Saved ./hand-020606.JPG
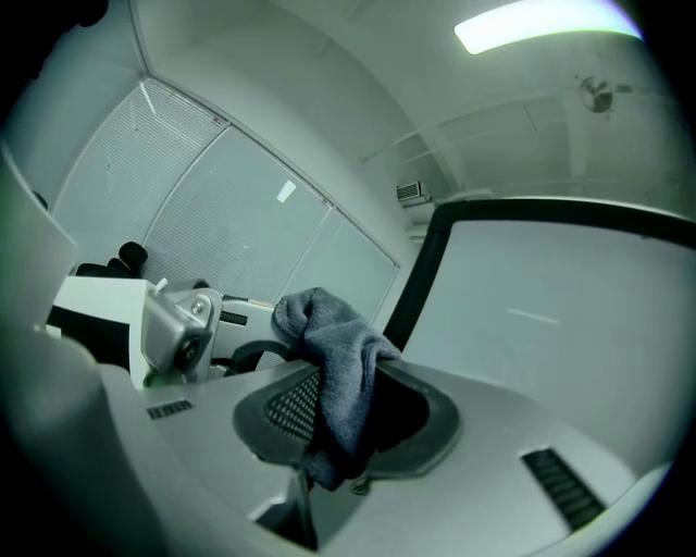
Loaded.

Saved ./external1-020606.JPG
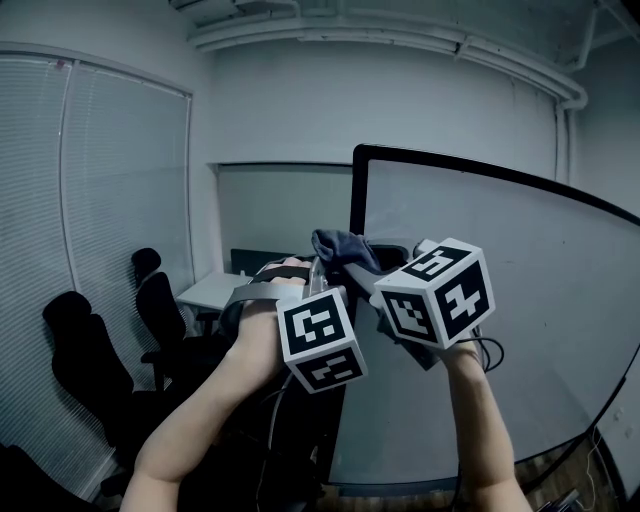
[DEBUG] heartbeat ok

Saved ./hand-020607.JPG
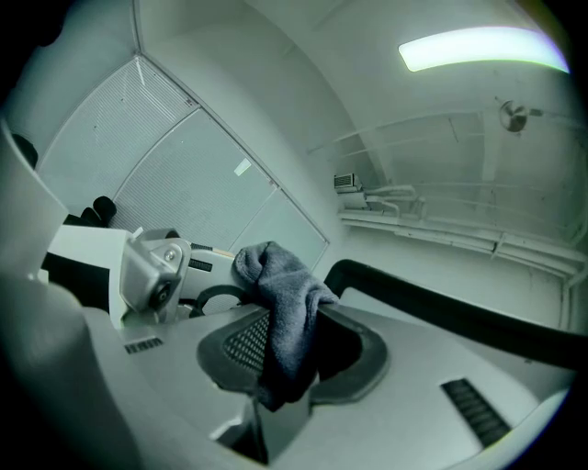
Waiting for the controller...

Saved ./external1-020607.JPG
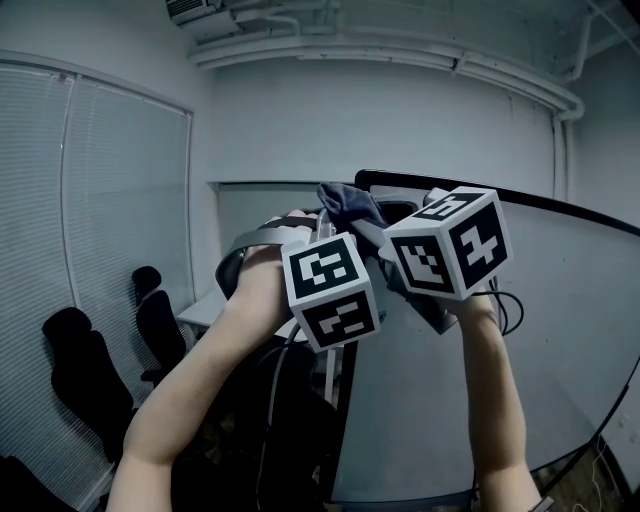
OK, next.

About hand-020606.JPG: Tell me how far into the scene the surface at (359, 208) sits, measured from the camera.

~1.53 m

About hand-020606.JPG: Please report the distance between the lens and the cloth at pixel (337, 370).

~0.08 m

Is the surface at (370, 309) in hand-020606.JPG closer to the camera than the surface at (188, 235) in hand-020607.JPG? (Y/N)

N

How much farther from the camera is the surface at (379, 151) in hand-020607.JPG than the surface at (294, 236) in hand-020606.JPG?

0.24 m

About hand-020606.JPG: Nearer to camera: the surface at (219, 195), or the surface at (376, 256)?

the surface at (219, 195)

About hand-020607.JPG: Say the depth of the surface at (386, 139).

~1.35 m

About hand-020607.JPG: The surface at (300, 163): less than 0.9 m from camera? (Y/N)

N

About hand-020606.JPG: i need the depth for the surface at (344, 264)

~1.55 m

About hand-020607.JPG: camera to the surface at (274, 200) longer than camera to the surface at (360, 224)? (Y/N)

N

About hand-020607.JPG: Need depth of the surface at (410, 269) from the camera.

~1.27 m

